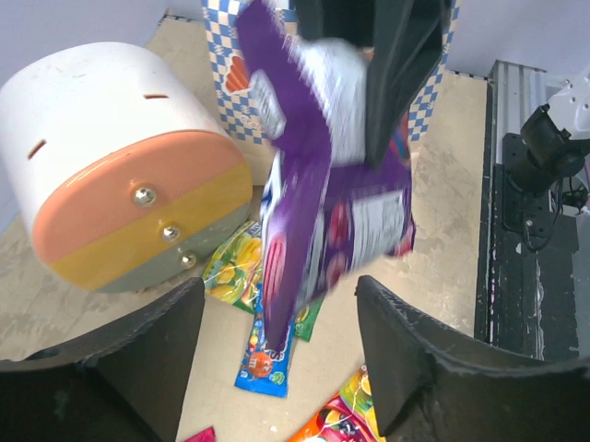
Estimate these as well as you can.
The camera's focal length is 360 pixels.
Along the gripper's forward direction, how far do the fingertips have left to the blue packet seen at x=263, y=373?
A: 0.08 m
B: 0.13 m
A
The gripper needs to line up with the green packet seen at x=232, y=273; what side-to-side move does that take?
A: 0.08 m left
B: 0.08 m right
A
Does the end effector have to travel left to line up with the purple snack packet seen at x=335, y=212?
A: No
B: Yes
A
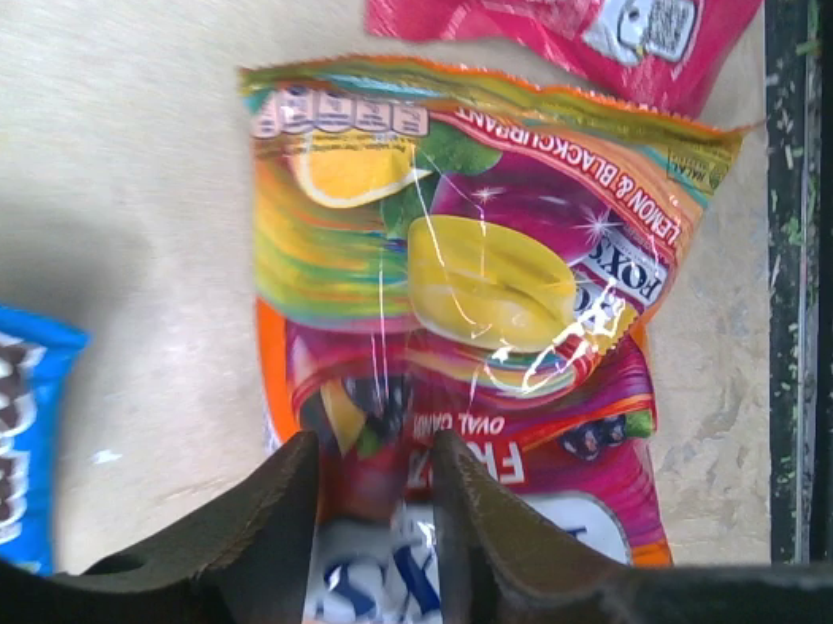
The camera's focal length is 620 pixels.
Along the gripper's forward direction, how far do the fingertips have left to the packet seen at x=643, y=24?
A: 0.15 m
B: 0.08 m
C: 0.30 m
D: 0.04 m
B
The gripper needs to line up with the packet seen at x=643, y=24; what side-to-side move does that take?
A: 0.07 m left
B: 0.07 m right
B
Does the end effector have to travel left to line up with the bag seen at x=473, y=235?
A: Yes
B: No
B
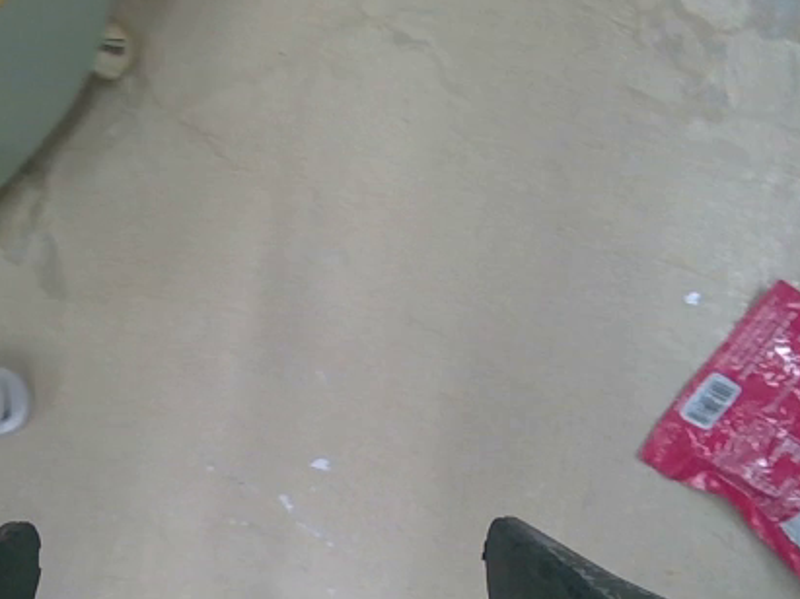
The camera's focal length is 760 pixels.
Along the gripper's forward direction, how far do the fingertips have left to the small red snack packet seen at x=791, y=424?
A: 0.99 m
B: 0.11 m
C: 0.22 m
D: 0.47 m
B
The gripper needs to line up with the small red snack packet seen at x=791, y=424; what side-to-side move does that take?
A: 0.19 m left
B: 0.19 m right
B
